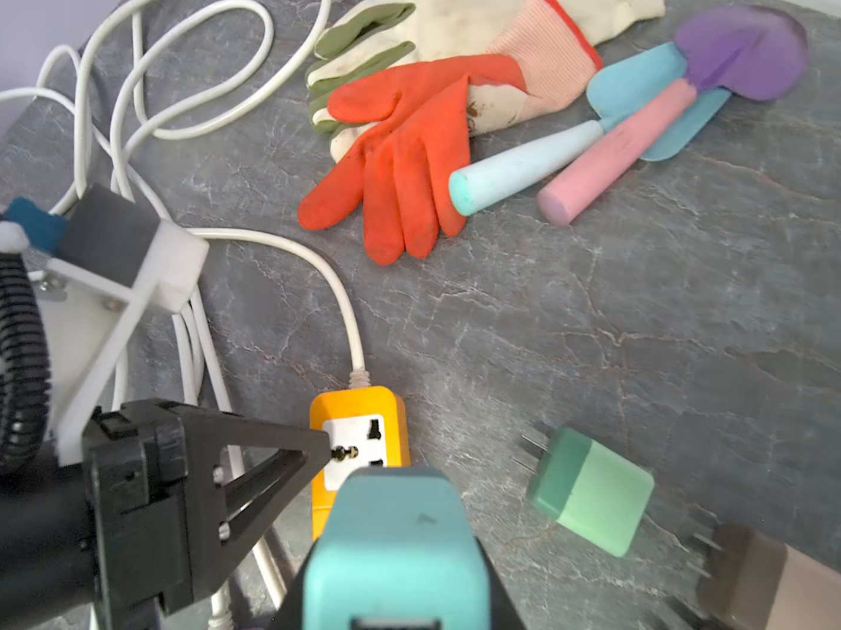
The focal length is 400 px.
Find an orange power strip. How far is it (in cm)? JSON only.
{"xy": [359, 421], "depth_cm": 21.5}
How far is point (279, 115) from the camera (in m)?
0.319
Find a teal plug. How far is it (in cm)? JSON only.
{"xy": [390, 605], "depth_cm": 5.7}
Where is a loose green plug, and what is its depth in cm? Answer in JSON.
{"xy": [590, 491], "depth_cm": 19.2}
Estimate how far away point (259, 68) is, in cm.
33.6
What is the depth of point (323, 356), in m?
0.261
